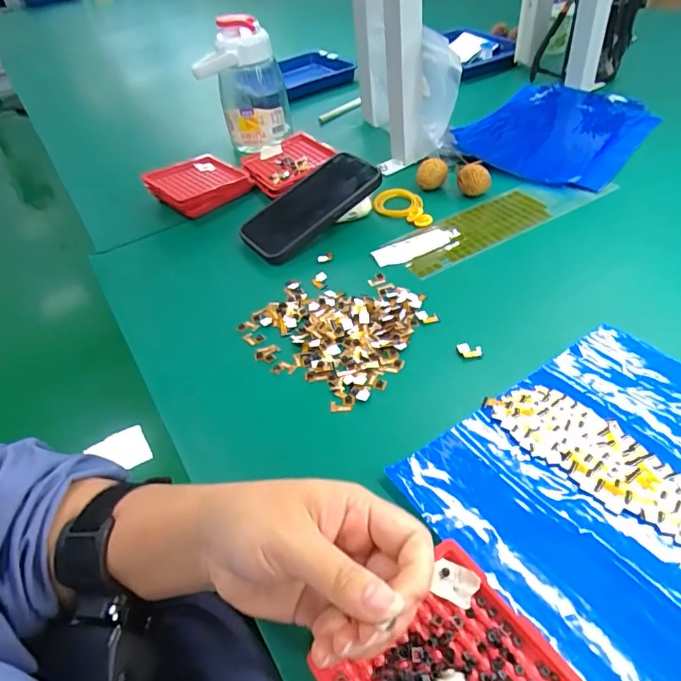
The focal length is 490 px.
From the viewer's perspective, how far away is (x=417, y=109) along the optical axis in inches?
23.15

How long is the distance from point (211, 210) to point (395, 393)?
354 mm

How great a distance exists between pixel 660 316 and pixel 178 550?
1.326 feet

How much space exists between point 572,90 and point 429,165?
1.113 ft

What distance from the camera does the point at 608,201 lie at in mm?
533

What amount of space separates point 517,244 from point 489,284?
7.6 cm

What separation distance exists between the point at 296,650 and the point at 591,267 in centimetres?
40.0

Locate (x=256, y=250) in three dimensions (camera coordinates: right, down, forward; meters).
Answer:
(-0.088, -0.094, 0.510)

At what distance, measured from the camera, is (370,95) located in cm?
68.0

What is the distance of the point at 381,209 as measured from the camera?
0.56 metres

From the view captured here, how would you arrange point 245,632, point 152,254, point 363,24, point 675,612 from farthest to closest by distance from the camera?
1. point 363,24
2. point 152,254
3. point 245,632
4. point 675,612

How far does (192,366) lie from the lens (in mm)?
413

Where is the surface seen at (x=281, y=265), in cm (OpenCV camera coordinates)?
(-6.0, -7.7, 50.1)

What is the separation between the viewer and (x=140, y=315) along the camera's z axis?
1.497ft

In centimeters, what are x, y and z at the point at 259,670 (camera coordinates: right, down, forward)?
(-5.1, 20.9, 30.8)

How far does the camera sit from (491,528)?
0.952ft

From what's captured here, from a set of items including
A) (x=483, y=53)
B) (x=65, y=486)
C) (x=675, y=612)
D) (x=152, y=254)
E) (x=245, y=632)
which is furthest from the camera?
(x=483, y=53)

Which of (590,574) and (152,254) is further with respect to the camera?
(152,254)

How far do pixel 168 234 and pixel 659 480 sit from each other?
1.699ft

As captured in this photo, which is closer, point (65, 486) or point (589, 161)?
point (65, 486)

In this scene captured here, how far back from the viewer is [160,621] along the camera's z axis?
1.070ft

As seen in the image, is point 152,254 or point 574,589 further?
point 152,254

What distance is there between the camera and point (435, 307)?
1.425 feet
